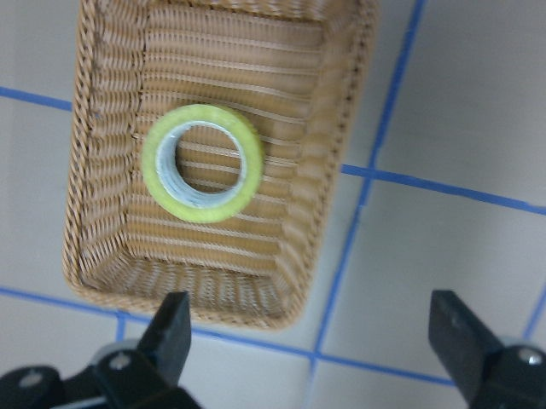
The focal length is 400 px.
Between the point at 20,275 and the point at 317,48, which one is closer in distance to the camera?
the point at 317,48

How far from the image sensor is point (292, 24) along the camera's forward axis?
0.40m

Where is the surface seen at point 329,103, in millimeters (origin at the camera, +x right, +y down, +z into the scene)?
(47, -94, 375)

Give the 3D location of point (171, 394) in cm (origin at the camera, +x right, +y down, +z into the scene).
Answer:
(-2.2, 3.8, 7.9)

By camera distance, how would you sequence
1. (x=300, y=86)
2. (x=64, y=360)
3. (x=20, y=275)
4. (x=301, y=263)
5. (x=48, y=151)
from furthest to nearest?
(x=64, y=360)
(x=20, y=275)
(x=48, y=151)
(x=300, y=86)
(x=301, y=263)

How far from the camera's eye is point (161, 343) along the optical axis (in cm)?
11.1

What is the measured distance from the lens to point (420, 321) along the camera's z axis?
496 mm

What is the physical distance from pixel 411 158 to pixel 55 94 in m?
0.39

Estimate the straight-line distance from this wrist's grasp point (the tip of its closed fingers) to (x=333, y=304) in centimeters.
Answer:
34.8

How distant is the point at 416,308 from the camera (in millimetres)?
491

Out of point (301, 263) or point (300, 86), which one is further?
point (300, 86)

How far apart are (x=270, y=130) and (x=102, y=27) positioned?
18.3 cm

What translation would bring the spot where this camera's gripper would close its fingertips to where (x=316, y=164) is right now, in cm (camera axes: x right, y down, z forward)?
(2.4, -7.5, 22.4)

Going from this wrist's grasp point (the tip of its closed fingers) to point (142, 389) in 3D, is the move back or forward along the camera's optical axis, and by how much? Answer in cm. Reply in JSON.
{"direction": "back", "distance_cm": 7.4}

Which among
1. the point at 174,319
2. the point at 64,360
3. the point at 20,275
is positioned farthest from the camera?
the point at 64,360

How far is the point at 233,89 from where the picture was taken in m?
0.42

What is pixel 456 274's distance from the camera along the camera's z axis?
0.48 metres

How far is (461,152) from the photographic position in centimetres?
43.7

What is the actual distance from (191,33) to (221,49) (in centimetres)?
3.4

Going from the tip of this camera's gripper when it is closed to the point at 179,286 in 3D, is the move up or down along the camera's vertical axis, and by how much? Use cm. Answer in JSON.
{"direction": "down", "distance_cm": 5.1}

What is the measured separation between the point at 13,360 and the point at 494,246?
62.7cm

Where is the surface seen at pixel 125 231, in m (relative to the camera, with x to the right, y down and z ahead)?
(-0.175, 0.032, 0.453)

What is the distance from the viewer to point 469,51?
1.341ft

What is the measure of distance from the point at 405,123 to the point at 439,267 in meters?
0.18

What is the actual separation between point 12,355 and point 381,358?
48.4cm

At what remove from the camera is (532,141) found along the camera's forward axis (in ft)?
1.42

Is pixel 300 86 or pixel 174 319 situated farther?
pixel 300 86
